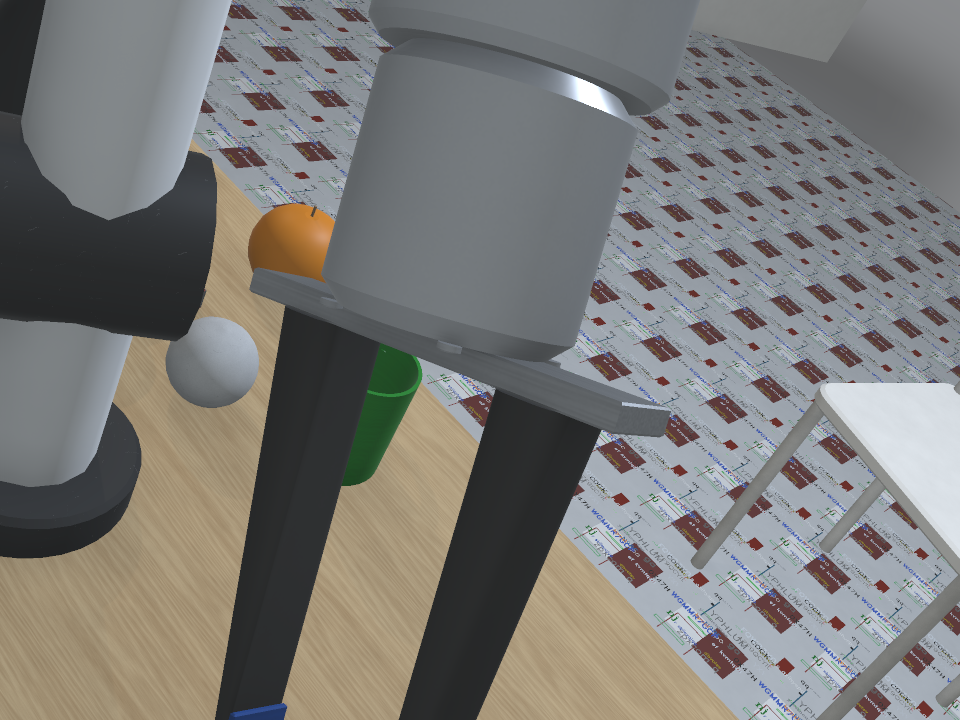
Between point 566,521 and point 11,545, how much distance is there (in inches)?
62.32

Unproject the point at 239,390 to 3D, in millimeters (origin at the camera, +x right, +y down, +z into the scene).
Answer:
(-173, 22, 843)

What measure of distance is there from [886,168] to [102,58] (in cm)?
453.3

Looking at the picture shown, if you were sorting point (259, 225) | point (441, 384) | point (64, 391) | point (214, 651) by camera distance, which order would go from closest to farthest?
point (64, 391) < point (214, 651) < point (259, 225) < point (441, 384)

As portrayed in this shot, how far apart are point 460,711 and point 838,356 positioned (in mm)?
3126

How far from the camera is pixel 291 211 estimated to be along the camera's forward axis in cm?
97.7

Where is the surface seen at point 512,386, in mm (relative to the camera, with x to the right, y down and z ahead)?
(6, 5, 225)

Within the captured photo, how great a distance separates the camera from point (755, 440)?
2.694 meters

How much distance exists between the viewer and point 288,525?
263 millimetres

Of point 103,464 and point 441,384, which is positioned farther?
point 441,384

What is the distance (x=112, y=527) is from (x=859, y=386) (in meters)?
1.609

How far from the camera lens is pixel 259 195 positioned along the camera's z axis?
2.618 m

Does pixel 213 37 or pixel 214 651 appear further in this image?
pixel 214 651

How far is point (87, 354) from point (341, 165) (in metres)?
2.278

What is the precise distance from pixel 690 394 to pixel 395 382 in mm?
1933

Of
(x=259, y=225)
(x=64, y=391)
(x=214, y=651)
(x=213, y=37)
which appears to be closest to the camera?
(x=213, y=37)

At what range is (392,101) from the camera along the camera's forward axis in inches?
8.88

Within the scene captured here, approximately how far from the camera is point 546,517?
0.229m

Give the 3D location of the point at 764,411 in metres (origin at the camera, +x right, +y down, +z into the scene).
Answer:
(0.683, 0.124, 2.812)

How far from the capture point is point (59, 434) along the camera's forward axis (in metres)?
0.683

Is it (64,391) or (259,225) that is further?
(259,225)

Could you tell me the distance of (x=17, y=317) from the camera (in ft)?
2.034

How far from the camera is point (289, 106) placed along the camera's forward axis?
2.995 m
